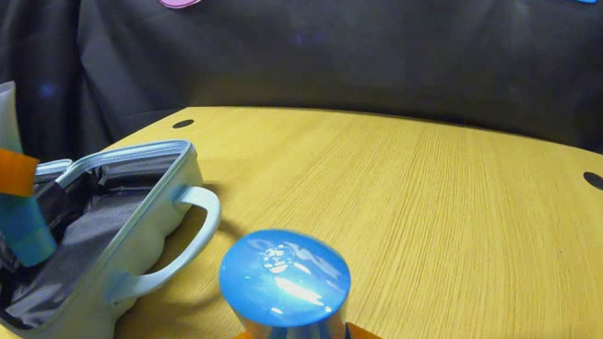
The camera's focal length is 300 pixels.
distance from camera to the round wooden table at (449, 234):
0.27 m
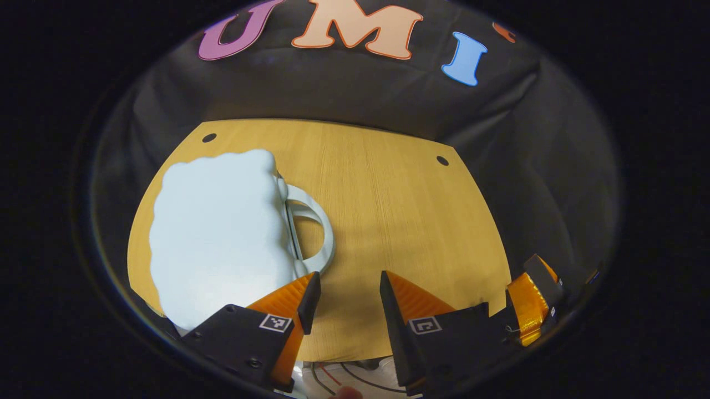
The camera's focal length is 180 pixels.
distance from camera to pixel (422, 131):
0.55 m
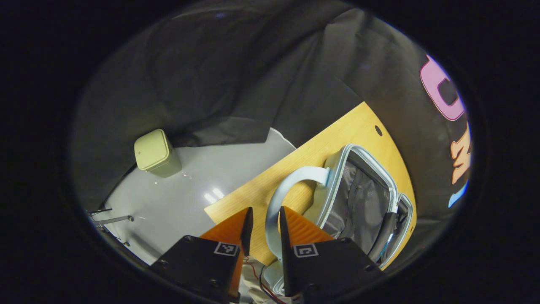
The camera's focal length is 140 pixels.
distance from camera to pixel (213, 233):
0.08 m
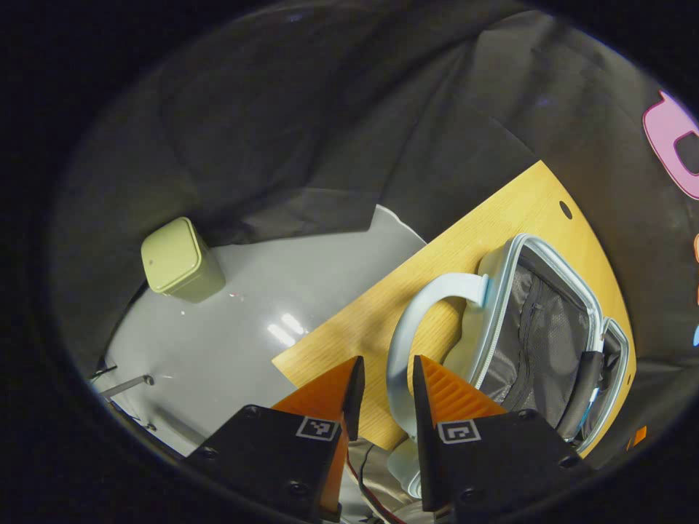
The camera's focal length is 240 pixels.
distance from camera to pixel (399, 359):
0.12 m
